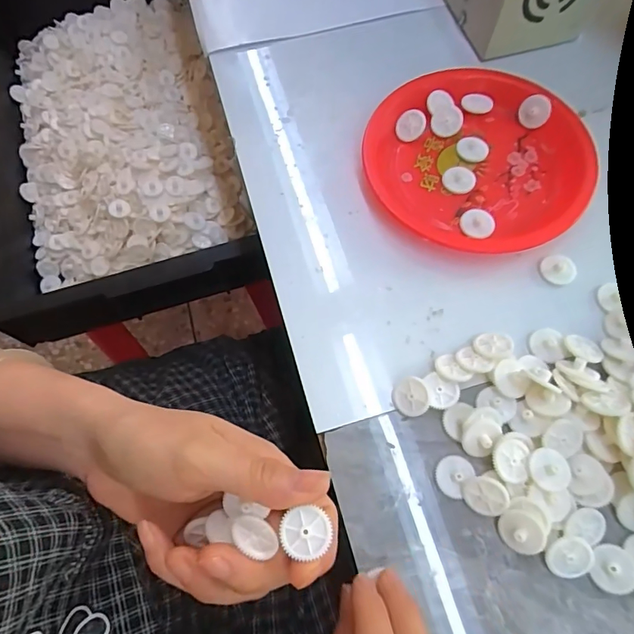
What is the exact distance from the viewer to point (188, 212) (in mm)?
482

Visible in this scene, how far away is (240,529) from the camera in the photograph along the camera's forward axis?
199 mm

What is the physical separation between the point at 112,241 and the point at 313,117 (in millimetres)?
266

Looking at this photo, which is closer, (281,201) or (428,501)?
(428,501)

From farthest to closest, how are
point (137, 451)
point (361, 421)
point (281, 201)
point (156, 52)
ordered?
1. point (156, 52)
2. point (281, 201)
3. point (361, 421)
4. point (137, 451)

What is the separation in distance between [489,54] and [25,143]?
0.548m

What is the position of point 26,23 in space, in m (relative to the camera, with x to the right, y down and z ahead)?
(-0.409, -0.413, 0.649)

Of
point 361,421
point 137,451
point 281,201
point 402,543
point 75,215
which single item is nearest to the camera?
point 137,451

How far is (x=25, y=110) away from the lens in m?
0.597

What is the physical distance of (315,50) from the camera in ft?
1.254

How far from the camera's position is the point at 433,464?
0.253 meters

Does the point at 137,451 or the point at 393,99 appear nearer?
the point at 137,451

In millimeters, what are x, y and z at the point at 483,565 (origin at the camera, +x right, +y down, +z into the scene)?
(85, 127, 235)

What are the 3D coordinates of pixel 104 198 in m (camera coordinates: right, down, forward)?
(-0.231, -0.128, 0.500)

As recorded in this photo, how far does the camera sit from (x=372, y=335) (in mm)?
286

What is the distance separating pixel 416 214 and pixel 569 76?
0.746 feet

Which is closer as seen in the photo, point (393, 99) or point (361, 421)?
point (361, 421)

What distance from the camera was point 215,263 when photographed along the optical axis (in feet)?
1.355

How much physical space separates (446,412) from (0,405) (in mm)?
240

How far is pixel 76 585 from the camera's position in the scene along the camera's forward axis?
232 mm

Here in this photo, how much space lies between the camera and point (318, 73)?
1.233 ft

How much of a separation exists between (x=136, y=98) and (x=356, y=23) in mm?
334

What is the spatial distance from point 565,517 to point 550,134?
0.260m
